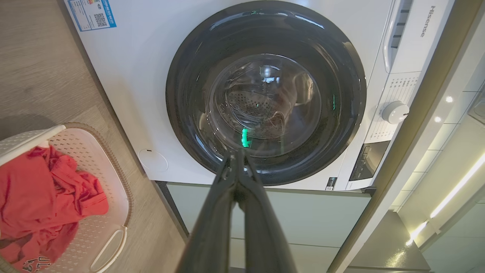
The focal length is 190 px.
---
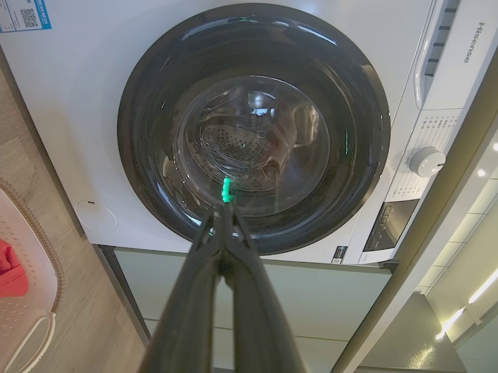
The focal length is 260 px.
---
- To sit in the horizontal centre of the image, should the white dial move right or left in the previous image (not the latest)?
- left
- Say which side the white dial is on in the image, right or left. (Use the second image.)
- right
